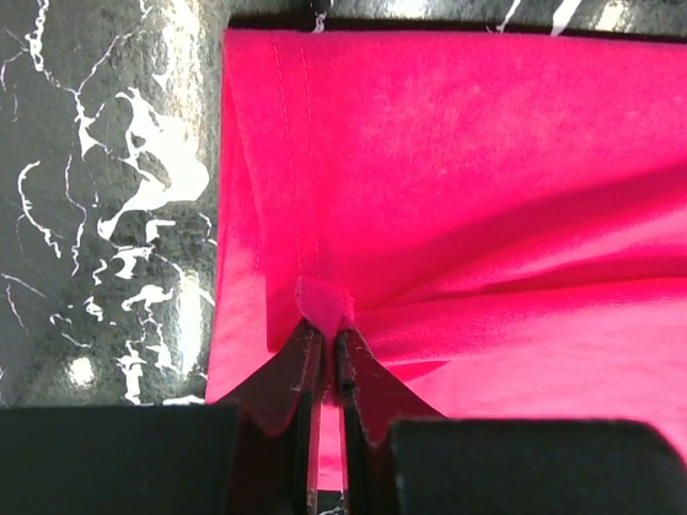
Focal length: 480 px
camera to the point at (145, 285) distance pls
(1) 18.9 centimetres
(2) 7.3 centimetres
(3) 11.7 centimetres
1
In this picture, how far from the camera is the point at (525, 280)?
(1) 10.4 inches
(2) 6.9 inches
2
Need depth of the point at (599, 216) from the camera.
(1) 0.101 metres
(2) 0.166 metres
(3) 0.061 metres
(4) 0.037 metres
2
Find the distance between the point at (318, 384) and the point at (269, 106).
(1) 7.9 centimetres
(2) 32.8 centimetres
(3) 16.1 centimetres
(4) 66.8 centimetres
1
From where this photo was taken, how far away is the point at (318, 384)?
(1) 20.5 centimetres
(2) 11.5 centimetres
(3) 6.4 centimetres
2
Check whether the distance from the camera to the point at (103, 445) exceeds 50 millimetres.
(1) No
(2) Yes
1
